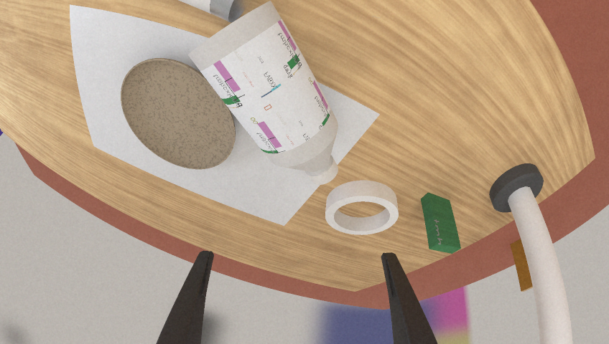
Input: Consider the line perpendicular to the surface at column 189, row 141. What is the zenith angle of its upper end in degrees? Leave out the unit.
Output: 0
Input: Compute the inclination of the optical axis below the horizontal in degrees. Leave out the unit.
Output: 42
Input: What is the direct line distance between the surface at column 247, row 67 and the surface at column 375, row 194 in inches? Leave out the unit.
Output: 8
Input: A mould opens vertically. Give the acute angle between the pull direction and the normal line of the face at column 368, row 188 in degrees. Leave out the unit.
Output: 90
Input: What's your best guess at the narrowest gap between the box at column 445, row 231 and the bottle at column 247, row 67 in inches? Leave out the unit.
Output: 6
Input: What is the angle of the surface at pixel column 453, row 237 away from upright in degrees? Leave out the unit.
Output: 0
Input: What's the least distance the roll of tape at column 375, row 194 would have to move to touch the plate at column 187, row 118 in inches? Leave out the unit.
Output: 5
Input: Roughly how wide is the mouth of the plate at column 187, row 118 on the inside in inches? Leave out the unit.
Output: 6
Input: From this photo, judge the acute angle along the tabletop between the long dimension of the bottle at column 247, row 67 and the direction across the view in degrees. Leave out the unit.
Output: 63
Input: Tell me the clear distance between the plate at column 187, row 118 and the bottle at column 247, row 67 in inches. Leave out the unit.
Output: 1
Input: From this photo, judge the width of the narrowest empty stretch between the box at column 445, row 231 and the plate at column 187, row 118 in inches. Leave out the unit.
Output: 10
